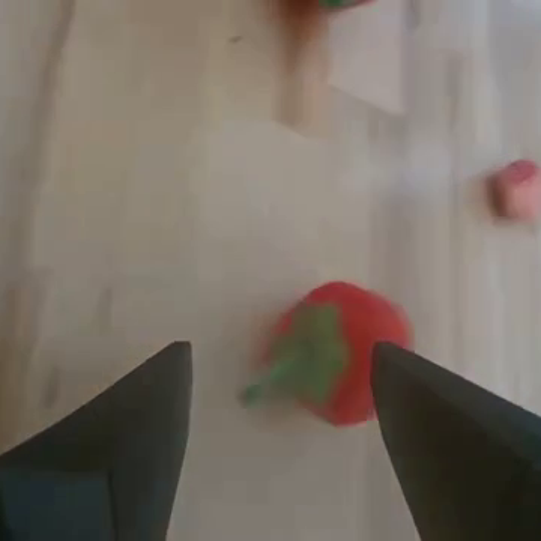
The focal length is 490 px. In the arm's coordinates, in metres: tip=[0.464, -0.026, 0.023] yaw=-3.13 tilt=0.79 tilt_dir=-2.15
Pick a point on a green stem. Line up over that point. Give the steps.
Green stem: at (316, 355)
Spot straight below the gripper: (219, 366)
Offset right in the picture ~ 0.020 m
Offset up in the picture ~ 0.003 m
Picture right, in the arm's axes = (cos(yaw), sin(yaw)) = (cos(-3.13), sin(-3.13)) = (-1.000, -0.012)
Picture up, in the arm's axes = (-sin(yaw), cos(yaw)) = (0.012, -1.000)
Move = offset right * picture right + offset up * picture up = 0.020 * (-1.000, -0.012) + 0.003 * (0.012, -1.000) = (-0.020, -0.003) m
New position = tip + move = (0.464, -0.026) + (-0.020, -0.003) = (0.444, -0.029) m
Length of the move = sqrt((-0.020)**2 + (-0.003)**2) = 0.02022 m
Lined up to begin with (within 0.02 m)? 0.02022 >= 0.02, so no
